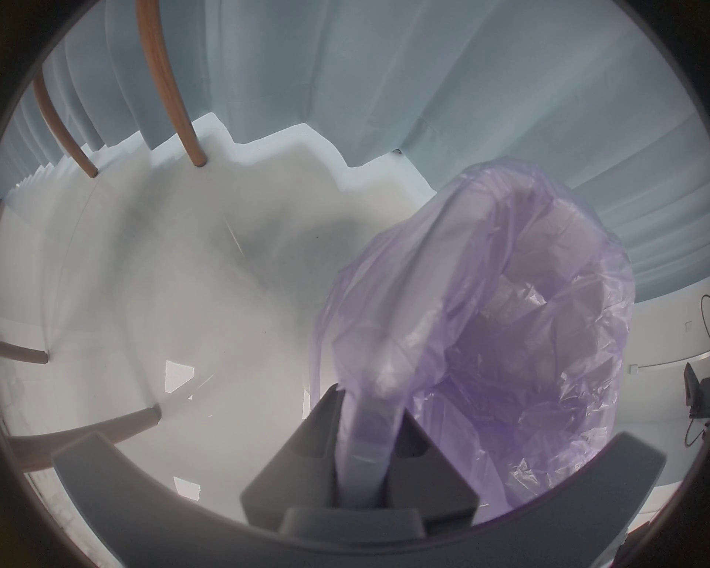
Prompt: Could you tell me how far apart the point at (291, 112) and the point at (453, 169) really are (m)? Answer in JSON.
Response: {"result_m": 0.307}

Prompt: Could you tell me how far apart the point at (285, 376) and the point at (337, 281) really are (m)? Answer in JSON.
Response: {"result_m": 0.152}

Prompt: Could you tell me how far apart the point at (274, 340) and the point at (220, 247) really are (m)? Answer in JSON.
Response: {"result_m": 0.156}

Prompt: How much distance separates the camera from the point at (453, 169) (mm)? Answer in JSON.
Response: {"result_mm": 280}

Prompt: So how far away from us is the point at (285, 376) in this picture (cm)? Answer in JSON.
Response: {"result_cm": 23.1}

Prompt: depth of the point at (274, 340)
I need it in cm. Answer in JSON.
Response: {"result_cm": 23.8}

